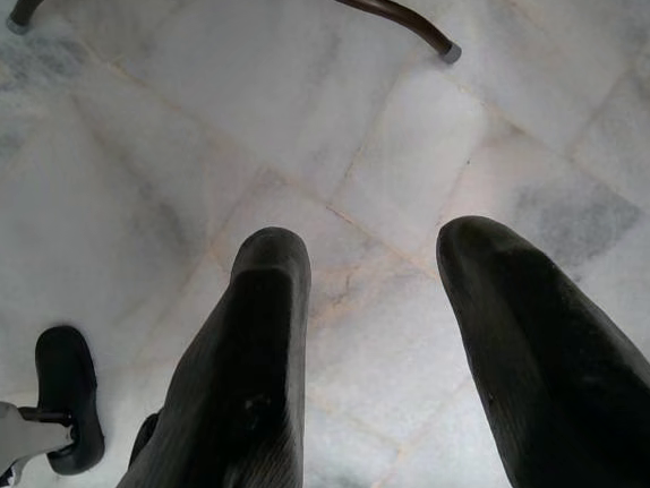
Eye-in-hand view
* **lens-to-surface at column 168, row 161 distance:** 66.0 cm
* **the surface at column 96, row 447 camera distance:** 63.4 cm
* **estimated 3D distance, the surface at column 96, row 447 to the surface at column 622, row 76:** 94.0 cm
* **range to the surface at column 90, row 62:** 66.1 cm
